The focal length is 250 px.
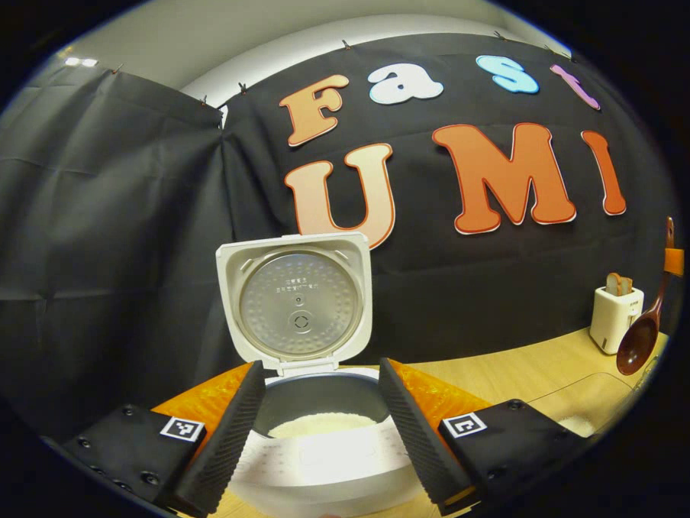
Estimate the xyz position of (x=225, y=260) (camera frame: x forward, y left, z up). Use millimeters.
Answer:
(331, 177, -3)

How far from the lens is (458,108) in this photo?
0.481 metres

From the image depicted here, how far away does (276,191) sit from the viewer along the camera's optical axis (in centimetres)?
77.3

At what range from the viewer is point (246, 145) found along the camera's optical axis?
0.814 metres

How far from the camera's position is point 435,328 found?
60.5 cm

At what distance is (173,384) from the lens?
48.4cm

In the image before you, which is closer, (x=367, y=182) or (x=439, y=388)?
(x=439, y=388)

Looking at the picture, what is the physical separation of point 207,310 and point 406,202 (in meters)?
0.682

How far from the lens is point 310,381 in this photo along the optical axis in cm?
35.2

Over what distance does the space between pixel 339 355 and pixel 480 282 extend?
1.302 feet

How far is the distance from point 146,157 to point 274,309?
731mm

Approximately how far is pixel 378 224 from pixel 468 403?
54.5 cm

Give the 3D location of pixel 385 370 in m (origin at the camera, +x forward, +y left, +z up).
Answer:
(0.135, -0.027, -0.077)

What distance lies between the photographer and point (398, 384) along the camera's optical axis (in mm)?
113

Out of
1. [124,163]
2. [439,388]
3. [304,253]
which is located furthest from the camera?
[124,163]

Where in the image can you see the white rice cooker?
[325,471]

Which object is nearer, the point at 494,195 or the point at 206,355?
the point at 494,195

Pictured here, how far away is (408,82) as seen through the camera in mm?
532

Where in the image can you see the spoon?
(638, 337)
